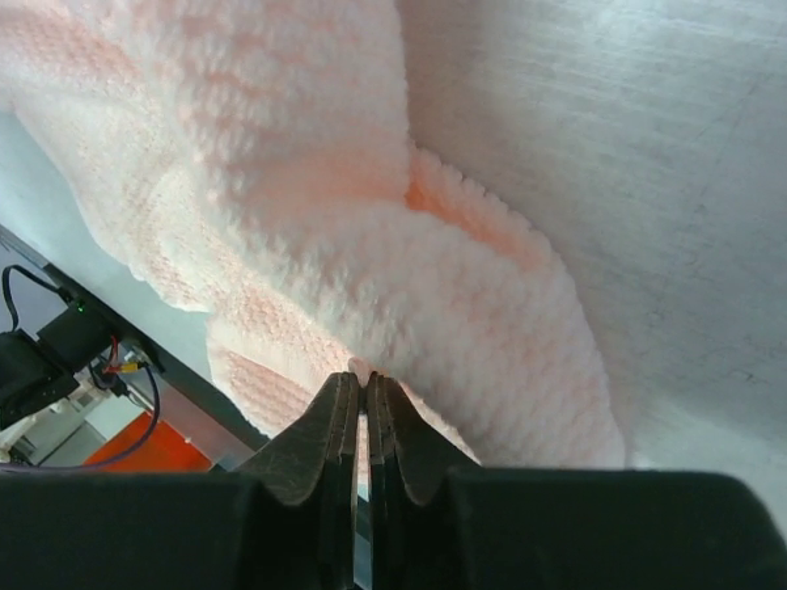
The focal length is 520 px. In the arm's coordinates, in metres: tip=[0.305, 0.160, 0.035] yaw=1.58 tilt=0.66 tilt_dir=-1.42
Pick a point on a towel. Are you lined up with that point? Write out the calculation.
Towel: at (235, 154)
Spot straight below the gripper: (412, 313)
Error right in the image ≈ -0.033 m
Error up in the image ≈ 0.060 m
Image right, in the arm's axes = (cos(yaw), sin(yaw)) = (cos(1.58), sin(1.58)) = (-0.009, 1.000)
Image up, in the arm's axes = (-sin(yaw), cos(yaw)) = (-1.000, -0.009)
Move = error right * image right + error up * image up = -0.033 * (-0.009, 1.000) + 0.060 * (-1.000, -0.009) = (-0.060, -0.034) m
New position = tip + move = (0.305, 0.160) + (-0.060, -0.034) = (0.245, 0.126) m
Length of the move = sqrt((-0.060)^2 + (-0.034)^2) = 0.069 m
Lined up (within 0.02 m)? 0.069 >= 0.02, so no
